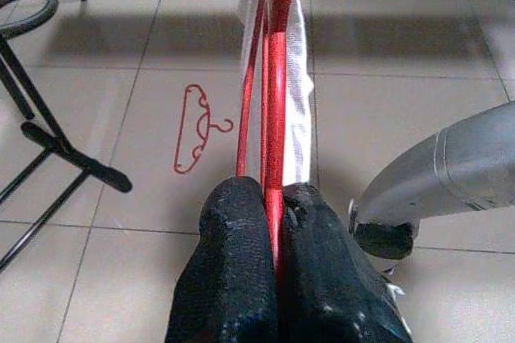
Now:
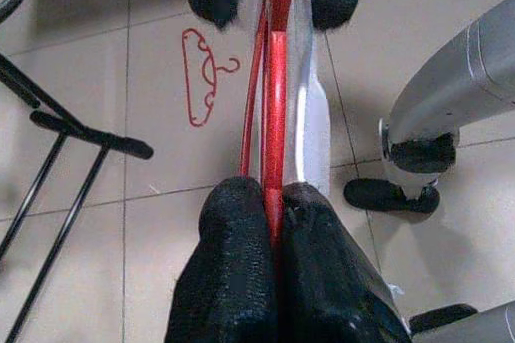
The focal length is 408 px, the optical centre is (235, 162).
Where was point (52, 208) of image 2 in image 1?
[15, 218]
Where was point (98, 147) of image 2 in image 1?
[79, 170]
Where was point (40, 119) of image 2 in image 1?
[29, 130]
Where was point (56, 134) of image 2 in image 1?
[41, 148]
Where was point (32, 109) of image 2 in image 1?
[24, 119]
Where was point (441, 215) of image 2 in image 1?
hidden
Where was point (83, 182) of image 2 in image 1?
[54, 200]
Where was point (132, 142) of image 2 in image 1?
[114, 173]
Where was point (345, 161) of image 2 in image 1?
hidden
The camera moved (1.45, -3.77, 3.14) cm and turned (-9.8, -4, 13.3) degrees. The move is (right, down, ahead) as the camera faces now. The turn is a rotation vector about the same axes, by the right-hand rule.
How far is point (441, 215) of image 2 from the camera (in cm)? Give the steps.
Match in image 1: hidden, so can't triangulate
Estimated depth ≈ 83.2 cm
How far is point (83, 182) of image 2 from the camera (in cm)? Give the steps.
Match in image 1: (54, 200)
Lens distortion: small
Without the rotation = (54, 200) rotated by (9.8, 4, -13.3) degrees = (93, 167)
Parallax in y = 167 − 182 = -15 px
Pixels from centre = 167 − 162 = 5 px
Depth = (focal length × move down − pixels from centre × move ahead) / parallax = (408 × (-3.77) − 5 × 3.14) / (-15) = (-1538.16 − 15.7) / (-15) = -1553.86 / (-15) = 103.6 cm
